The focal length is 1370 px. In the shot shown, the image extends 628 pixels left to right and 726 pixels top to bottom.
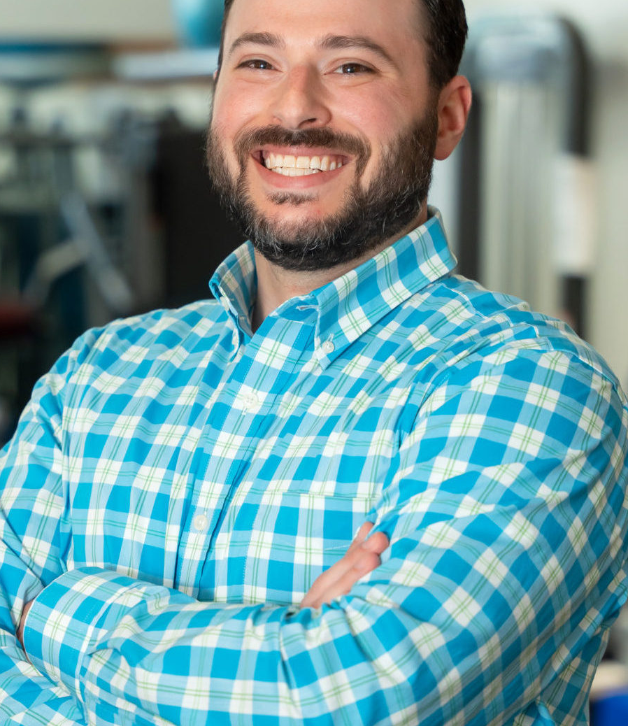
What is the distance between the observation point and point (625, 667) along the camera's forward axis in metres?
3.98

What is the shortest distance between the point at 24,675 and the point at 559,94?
12.4ft

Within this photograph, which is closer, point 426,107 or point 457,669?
point 457,669

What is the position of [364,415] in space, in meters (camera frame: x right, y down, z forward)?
(0.04, 0.04, 1.13)

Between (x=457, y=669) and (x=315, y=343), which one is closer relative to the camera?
(x=457, y=669)

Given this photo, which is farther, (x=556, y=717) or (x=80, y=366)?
(x=80, y=366)

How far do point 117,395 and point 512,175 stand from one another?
12.8ft

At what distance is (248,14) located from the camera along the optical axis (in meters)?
1.27

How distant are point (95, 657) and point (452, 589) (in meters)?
0.28

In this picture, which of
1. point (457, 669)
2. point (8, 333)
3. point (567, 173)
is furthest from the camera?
point (8, 333)

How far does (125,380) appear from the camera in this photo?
129cm

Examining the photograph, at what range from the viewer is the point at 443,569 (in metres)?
0.99

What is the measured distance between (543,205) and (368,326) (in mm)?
3950

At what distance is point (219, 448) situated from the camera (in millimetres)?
1177

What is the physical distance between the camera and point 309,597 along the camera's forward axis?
3.49 ft

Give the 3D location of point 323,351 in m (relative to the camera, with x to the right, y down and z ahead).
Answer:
(0.01, -0.01, 1.19)

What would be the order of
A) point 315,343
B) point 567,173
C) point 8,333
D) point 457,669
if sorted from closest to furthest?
point 457,669
point 315,343
point 567,173
point 8,333

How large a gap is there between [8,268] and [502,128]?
130 inches

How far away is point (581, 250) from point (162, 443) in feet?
11.2

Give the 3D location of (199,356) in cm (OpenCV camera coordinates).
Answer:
(-11, -1, 129)

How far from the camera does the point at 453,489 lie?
1041mm

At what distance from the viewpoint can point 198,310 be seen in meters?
1.39

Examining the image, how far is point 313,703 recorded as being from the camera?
37.6 inches
